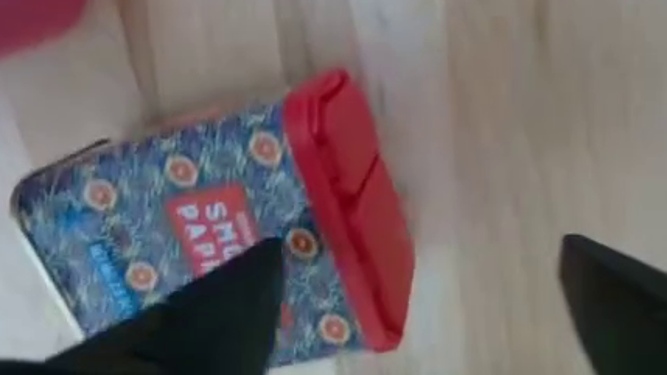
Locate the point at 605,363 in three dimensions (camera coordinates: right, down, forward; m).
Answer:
(0.048, 0.031, 0.086)

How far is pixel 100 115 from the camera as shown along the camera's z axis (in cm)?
16.6

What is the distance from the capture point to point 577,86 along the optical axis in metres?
0.129

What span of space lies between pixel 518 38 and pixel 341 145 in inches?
2.27

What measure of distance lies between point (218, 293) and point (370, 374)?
0.123 meters

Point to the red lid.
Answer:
(355, 215)

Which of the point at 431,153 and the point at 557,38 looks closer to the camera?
the point at 557,38

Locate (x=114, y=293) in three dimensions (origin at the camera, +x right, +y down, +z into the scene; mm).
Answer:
(-57, 28, 138)

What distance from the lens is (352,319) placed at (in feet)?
0.391

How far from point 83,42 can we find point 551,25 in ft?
0.447

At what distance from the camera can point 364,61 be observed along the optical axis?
0.458 feet

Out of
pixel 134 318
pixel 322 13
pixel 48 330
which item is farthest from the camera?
pixel 48 330

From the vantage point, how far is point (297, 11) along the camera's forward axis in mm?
138

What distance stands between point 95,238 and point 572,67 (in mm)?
132

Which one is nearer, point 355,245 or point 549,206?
point 355,245

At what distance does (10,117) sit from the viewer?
0.175 metres

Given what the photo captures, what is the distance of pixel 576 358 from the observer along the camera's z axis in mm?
164

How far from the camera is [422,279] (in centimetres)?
16.4
